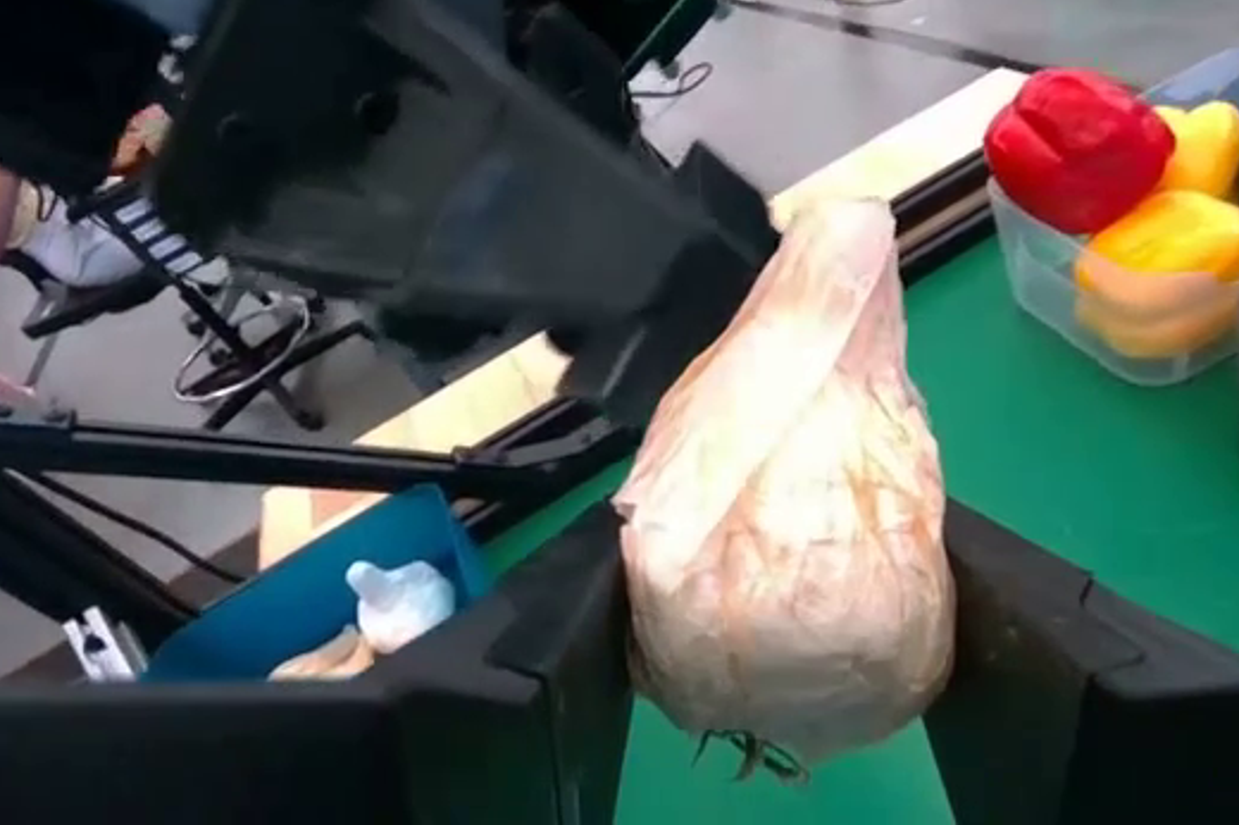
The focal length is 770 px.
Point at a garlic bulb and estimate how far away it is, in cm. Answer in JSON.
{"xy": [792, 520], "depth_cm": 8.1}
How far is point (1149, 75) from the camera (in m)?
2.138
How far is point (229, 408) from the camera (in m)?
2.423
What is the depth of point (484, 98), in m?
0.108
